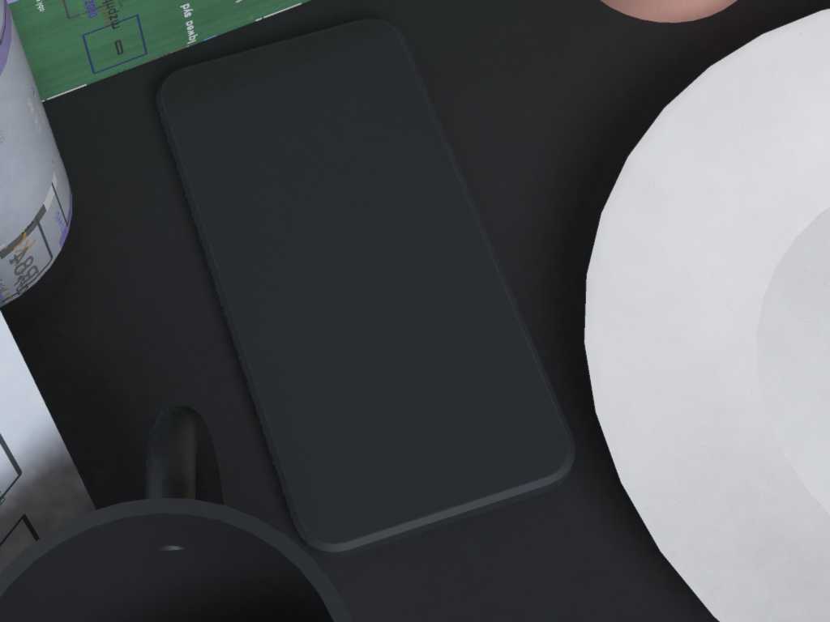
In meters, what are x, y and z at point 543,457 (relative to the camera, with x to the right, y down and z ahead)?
(0.033, 0.038, 0.414)

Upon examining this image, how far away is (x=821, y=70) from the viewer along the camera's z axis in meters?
0.459

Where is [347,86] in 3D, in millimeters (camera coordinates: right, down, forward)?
(-20, -65, 467)

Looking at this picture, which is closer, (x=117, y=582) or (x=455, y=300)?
(x=117, y=582)

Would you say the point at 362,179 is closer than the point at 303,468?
No

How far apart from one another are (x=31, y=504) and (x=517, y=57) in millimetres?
215

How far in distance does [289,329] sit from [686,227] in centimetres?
11.1

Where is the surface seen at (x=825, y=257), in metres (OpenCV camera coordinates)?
(0.113, -0.015, 0.447)

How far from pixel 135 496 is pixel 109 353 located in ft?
0.138

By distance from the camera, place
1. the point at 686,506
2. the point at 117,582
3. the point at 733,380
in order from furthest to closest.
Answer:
1. the point at 733,380
2. the point at 686,506
3. the point at 117,582

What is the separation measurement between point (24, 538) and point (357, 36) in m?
0.195

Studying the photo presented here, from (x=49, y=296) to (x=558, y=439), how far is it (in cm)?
14.3

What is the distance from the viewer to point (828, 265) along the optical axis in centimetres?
44.5

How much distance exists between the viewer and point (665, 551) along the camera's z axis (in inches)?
15.25

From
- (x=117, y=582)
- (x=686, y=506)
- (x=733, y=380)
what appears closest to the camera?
(x=117, y=582)

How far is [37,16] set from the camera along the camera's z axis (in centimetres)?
44.2

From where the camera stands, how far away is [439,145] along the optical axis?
1.502 feet

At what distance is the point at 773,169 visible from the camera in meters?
0.453

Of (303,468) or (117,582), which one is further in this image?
(303,468)

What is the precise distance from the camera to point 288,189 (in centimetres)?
45.1

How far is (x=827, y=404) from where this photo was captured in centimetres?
42.6

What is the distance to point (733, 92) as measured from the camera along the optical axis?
0.453m

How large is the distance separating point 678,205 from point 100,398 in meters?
0.164
